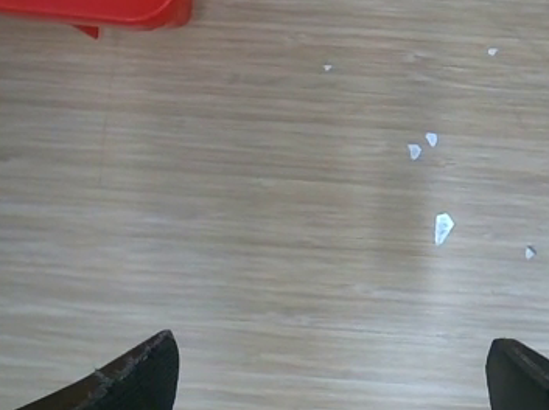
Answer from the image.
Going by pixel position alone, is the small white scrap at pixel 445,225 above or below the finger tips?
above
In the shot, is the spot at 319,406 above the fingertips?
no
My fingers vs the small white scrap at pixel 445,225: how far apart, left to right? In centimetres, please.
5.2cm to the right
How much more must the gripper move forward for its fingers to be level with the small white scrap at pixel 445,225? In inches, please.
5.4in
